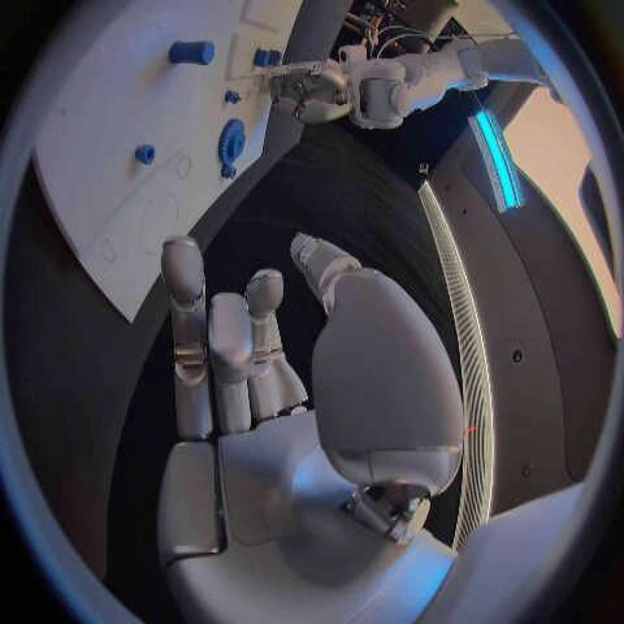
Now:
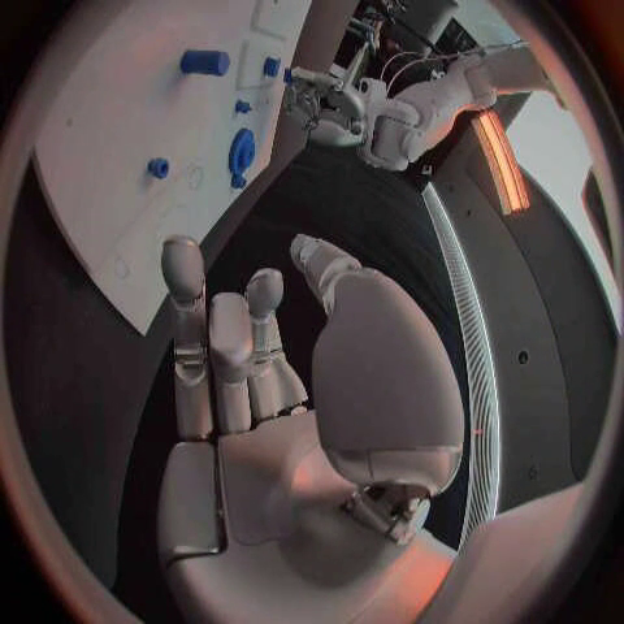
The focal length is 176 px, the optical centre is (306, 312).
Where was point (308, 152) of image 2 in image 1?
[303, 146]
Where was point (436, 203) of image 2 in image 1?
[432, 202]
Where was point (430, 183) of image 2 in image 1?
[427, 182]
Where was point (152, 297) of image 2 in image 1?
[141, 283]
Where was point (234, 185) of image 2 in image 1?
[224, 174]
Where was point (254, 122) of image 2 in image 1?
[244, 113]
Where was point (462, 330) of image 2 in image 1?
[456, 328]
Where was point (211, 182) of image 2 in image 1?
[200, 171]
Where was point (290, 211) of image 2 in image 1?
[285, 205]
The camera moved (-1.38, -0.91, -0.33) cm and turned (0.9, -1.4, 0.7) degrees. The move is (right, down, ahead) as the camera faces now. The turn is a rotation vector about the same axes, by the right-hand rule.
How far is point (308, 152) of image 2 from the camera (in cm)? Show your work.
Same point in image 1: (303, 146)
Lens distortion: too large to triangulate
Estimated depth ≈ 144.6 cm
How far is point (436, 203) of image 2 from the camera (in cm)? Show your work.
Same point in image 1: (432, 202)
Lens distortion: too large to triangulate
Estimated depth ≈ 181.8 cm
